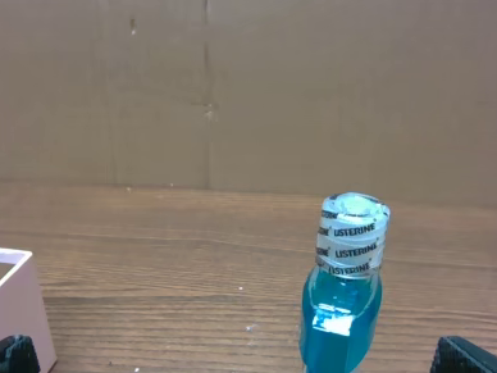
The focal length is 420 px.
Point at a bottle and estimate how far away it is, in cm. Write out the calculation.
Pixel: (343, 285)
Endpoints: (303, 313), (375, 321)
Size in pixels = √((375 − 303)² + (321 − 313)²) = 72 px
Actual size ≈ 3.6 cm
Depth = focal length × actual size / size in pixels = 420 × 3.6 / 72 = 21.0 cm
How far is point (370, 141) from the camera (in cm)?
57.8
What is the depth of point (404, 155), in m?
0.582
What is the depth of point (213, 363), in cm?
33.3
